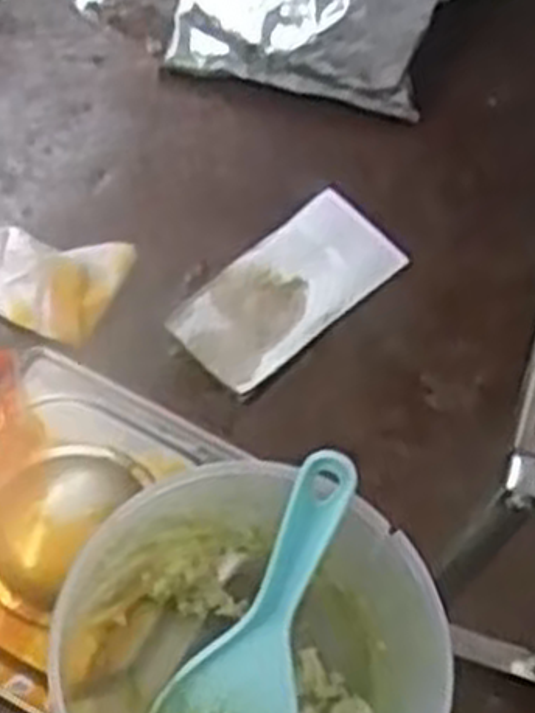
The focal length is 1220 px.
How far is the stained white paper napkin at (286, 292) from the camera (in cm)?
72.1
